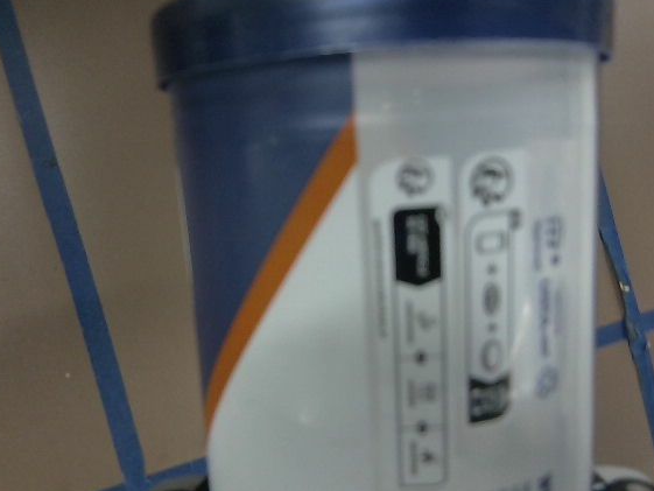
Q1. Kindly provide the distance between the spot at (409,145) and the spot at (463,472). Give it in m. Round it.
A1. It's about 0.05 m.

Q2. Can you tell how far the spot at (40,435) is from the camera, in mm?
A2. Looks like 231 mm.

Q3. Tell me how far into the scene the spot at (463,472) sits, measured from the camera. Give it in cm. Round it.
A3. I'd estimate 8 cm.

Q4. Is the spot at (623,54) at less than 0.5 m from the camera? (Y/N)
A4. Y

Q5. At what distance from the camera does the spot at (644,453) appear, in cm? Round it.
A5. The depth is 27 cm.

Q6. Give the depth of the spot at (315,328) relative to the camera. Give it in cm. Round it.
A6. Close to 8 cm.

